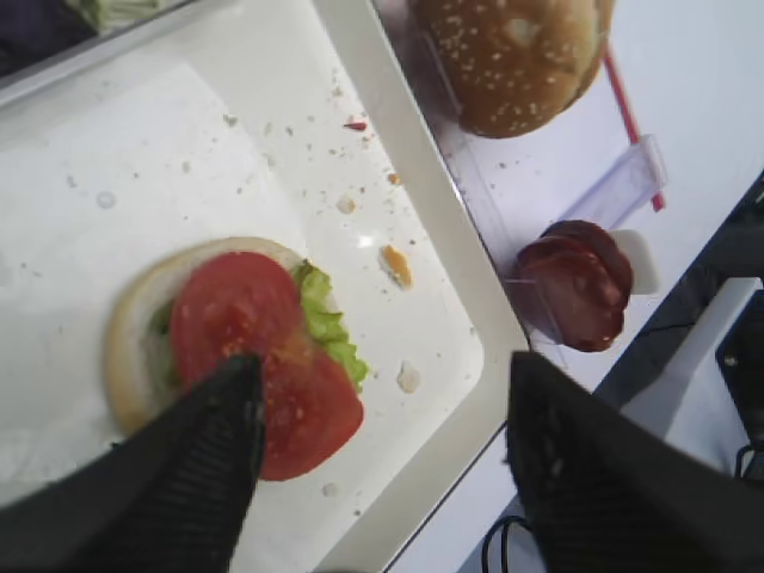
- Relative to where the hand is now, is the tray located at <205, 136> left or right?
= left
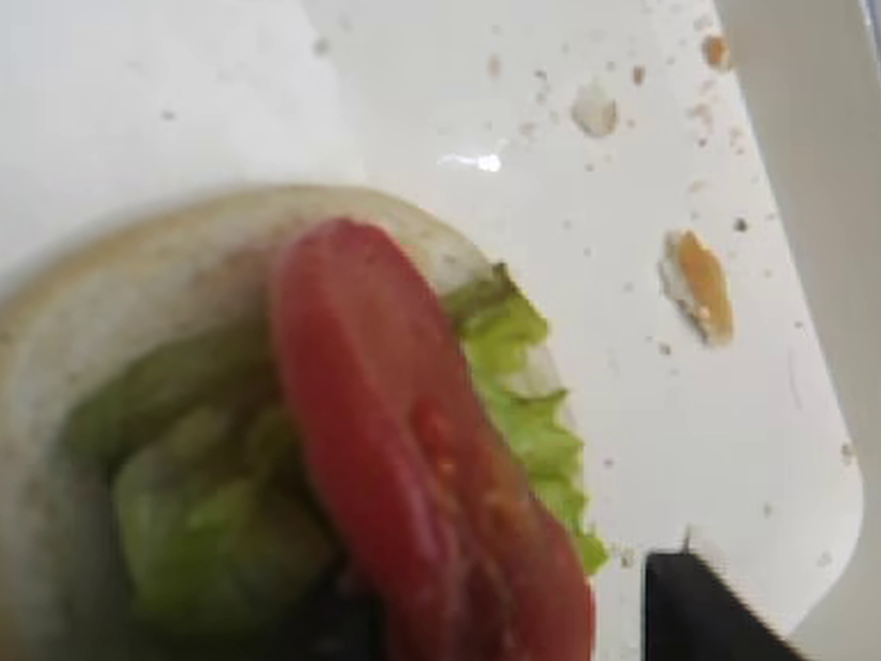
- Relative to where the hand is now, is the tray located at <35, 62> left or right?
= left
